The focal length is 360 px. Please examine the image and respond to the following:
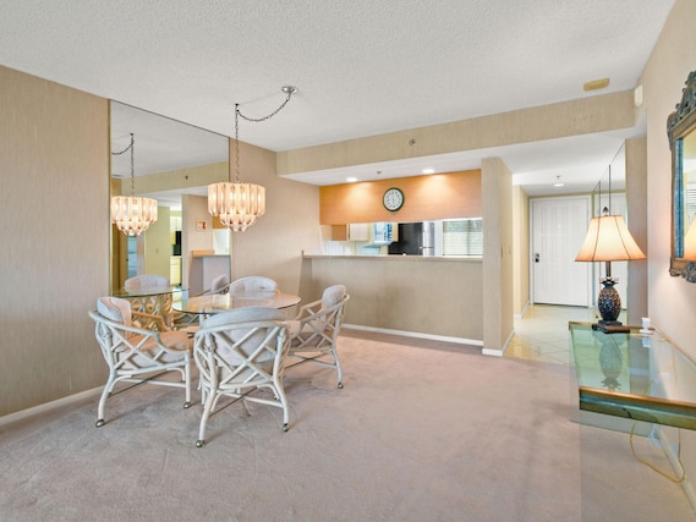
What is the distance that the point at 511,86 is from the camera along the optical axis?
113 inches

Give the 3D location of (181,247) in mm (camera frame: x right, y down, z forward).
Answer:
(-1749, -143, 3933)

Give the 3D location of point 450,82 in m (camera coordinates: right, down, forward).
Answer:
(0.81, -1.40, 2.82)

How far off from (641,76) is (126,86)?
3915 mm

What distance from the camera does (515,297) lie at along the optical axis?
224 inches

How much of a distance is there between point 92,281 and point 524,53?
373 cm

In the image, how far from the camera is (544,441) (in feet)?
7.03

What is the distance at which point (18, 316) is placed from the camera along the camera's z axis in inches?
108

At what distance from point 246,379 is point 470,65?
264 cm

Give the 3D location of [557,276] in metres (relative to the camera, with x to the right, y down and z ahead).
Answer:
(3.96, 0.30, 6.69)

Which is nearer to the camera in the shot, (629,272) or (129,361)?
(129,361)

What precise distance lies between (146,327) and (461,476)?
2.71 meters

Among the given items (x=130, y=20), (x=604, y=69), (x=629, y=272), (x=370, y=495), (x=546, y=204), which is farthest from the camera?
(x=546, y=204)

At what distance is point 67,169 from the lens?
297cm

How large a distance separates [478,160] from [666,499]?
3304mm

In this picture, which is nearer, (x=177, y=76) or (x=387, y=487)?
(x=387, y=487)

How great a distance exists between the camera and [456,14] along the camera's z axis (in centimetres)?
198

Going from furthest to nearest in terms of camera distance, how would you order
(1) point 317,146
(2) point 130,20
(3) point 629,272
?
(1) point 317,146, (3) point 629,272, (2) point 130,20

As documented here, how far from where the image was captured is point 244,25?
7.00 feet

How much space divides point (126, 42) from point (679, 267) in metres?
3.33

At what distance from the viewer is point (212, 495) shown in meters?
1.78

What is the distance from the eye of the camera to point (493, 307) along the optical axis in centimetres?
391

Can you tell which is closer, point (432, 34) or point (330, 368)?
point (432, 34)
